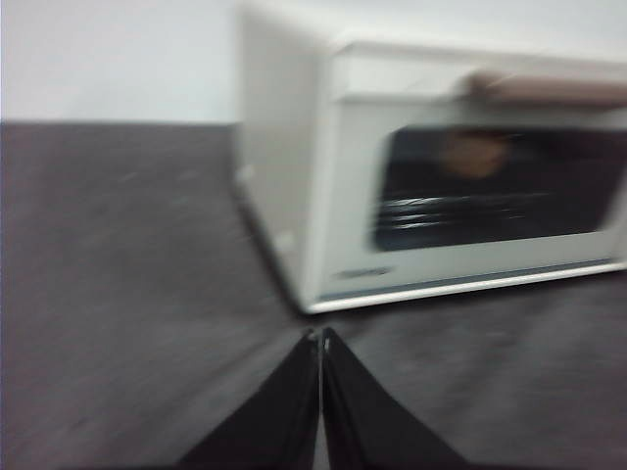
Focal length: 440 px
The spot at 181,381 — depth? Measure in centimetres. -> 27.4 cm
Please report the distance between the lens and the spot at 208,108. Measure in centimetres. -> 68.2 cm
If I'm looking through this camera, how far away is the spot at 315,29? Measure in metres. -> 0.235 m
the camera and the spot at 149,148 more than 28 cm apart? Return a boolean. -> true
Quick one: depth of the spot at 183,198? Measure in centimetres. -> 48.1 cm
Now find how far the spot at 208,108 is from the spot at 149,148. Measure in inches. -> 5.3 in
